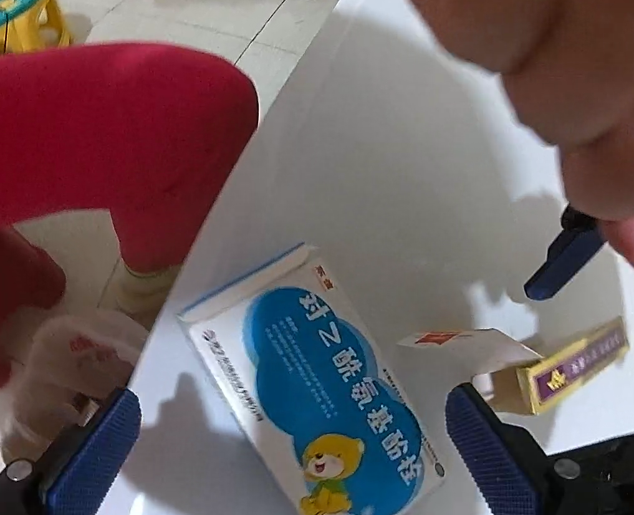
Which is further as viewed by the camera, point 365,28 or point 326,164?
point 365,28

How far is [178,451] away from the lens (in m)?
0.140

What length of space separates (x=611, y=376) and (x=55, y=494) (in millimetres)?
331

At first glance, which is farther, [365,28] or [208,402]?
[365,28]

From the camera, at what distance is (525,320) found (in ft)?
0.694

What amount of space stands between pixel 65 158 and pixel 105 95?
0.059 meters

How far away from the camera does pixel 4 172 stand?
0.732ft

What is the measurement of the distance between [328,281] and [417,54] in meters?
0.234

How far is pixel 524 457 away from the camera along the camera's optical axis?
0.070 m

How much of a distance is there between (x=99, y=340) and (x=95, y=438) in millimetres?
402

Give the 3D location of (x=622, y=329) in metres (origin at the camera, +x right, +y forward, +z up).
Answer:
(0.163, 0.153, -0.034)

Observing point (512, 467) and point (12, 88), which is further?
point (12, 88)

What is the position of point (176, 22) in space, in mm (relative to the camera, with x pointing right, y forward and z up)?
(-403, 936, 710)

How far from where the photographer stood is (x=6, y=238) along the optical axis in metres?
0.411

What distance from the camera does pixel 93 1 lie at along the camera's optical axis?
91.0 centimetres

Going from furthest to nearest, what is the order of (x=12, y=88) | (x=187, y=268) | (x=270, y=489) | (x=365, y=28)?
(x=365, y=28) → (x=12, y=88) → (x=187, y=268) → (x=270, y=489)

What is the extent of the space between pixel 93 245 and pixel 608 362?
2.543 feet

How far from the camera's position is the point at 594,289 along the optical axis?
0.800ft

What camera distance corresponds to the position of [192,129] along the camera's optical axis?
28.6 centimetres

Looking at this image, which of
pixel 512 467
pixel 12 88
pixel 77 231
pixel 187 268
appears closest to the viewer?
pixel 512 467

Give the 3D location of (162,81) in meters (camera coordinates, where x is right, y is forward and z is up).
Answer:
(-0.114, 0.253, 0.135)

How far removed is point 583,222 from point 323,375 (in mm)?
130

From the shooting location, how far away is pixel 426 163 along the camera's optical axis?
0.234 metres
